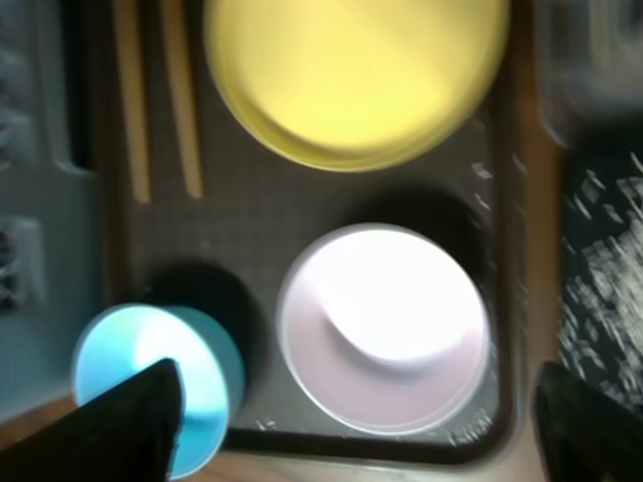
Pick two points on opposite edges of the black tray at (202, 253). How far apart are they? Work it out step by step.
Real span ~ 30.5 cm
Edge pixels: (103, 232), (520, 232)
Span in the image = 520 - 103 = 417 px
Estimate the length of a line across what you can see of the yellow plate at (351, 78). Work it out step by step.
Real span ~ 17.5 cm
Edge pixels: (217, 85), (488, 85)
Span in the image = 488 - 217 = 271 px
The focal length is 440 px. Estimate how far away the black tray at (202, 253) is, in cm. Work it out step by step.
Distance from the camera = focal length * real span / span in the image = 440 * 30.5 / 417 = 32.2 cm
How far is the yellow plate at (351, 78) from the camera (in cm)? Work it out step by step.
Distance from the camera = focal length * real span / span in the image = 440 * 17.5 / 271 = 28.4 cm
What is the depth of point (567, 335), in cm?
26.8
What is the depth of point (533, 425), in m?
0.277
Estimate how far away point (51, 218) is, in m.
0.303
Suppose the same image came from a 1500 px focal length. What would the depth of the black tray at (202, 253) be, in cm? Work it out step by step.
Distance from the camera = focal length * real span / span in the image = 1500 * 30.5 / 417 = 109.7 cm
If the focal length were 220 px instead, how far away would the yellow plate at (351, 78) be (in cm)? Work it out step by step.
Distance from the camera = focal length * real span / span in the image = 220 * 17.5 / 271 = 14.2 cm
